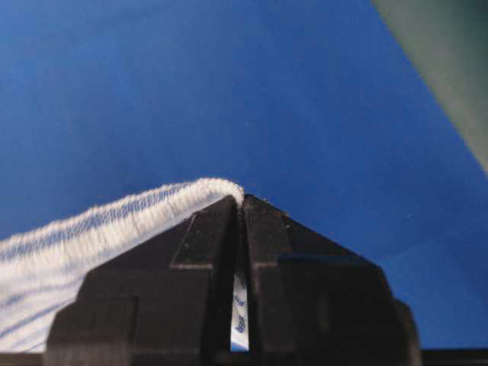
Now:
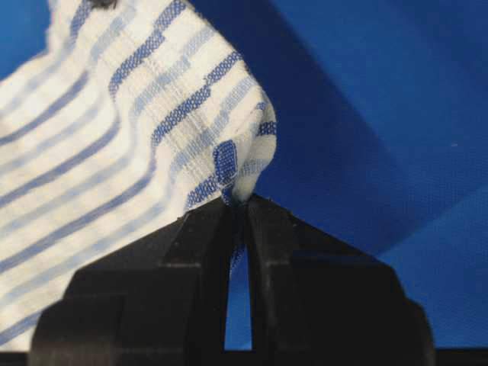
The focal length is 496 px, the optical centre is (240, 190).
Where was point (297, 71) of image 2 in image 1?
[311, 157]
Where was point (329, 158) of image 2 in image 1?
[322, 213]
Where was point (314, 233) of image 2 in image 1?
on the gripper
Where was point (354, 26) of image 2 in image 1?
[351, 135]
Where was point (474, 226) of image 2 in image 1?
[405, 270]
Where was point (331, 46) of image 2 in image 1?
[334, 145]
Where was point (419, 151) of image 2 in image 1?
[379, 219]
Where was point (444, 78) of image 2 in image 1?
[402, 177]
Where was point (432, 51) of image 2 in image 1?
[397, 159]
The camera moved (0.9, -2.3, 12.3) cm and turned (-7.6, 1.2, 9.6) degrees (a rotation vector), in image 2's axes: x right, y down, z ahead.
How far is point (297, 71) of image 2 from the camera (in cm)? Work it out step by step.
Same point in image 1: (311, 157)
Lens distortion: small
Without the rotation = (311, 157) rotated by (7.6, -1.2, -9.6) degrees = (290, 80)
Shift in y = 80 - 71 = 9 px, too small to triangulate
Depth: about 22.1 cm
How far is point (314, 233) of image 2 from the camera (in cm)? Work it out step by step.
Same point in image 1: it moves with the camera, so can't triangulate
Depth: about 10.6 cm
